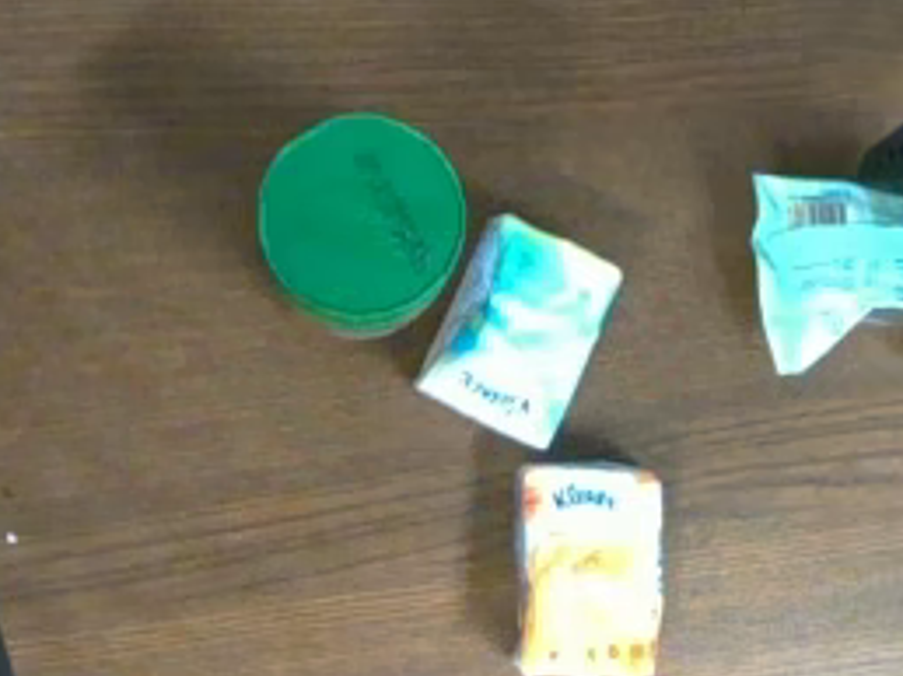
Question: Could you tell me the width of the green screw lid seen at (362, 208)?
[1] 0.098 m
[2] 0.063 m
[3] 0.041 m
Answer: 2

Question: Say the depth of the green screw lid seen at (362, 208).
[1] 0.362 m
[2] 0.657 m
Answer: 1

